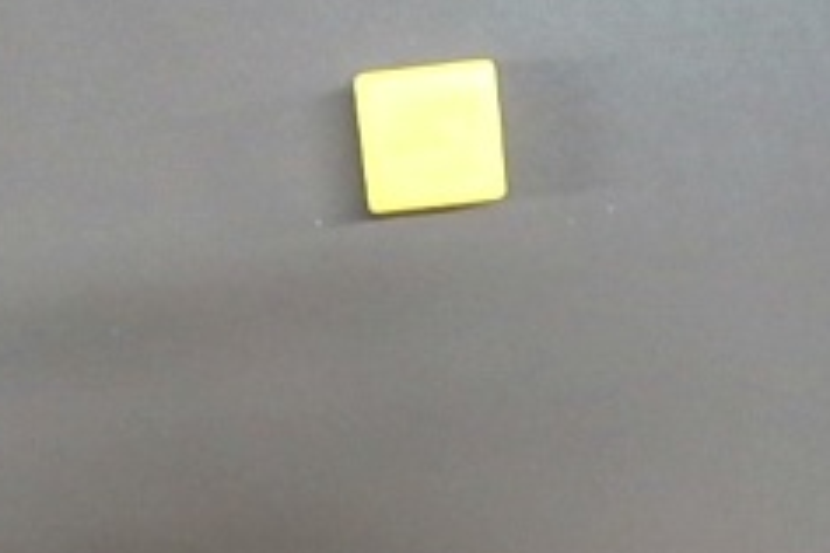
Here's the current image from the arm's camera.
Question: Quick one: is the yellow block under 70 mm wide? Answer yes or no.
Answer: yes

